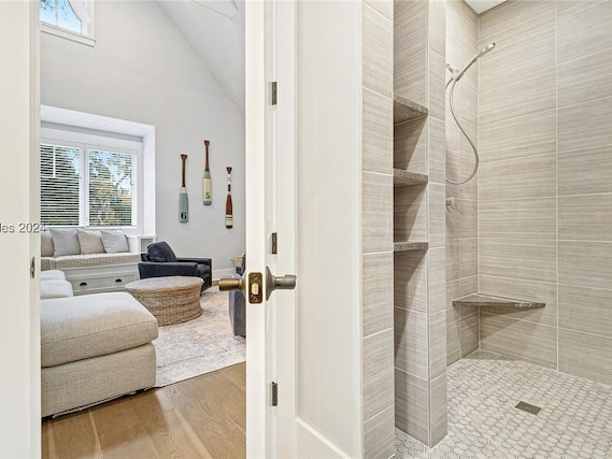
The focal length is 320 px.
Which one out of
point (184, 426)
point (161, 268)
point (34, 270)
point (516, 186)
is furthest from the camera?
point (161, 268)

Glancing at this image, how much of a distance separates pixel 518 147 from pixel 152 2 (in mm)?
5652

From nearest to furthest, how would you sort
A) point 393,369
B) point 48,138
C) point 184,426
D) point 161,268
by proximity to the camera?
point 393,369, point 184,426, point 161,268, point 48,138

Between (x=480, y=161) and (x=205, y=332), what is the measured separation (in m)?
2.74

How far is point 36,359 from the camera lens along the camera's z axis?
924 millimetres

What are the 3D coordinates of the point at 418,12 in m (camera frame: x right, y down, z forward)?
(0.50, -0.96, 1.41)

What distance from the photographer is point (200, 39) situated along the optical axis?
16.8ft

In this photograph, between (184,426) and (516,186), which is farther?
(516,186)

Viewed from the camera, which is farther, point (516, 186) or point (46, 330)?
point (516, 186)

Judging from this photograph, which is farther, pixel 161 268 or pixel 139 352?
pixel 161 268

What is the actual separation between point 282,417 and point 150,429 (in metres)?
0.77

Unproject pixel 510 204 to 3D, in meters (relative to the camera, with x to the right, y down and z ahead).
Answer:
(1.50, -0.18, 2.34)

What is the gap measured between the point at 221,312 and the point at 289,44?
299 centimetres

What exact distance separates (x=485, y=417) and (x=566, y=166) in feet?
5.41

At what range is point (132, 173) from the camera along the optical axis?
5451mm

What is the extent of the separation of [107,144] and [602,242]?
6197 millimetres

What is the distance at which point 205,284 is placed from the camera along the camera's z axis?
4382 mm

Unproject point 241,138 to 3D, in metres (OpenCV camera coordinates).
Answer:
(-1.20, -1.71, 5.96)

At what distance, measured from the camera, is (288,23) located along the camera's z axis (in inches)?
47.8

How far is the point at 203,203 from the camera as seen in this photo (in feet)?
18.4

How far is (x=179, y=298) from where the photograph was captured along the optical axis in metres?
3.19

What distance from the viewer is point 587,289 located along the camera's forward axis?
2.01 metres

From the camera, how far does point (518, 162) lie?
229 centimetres
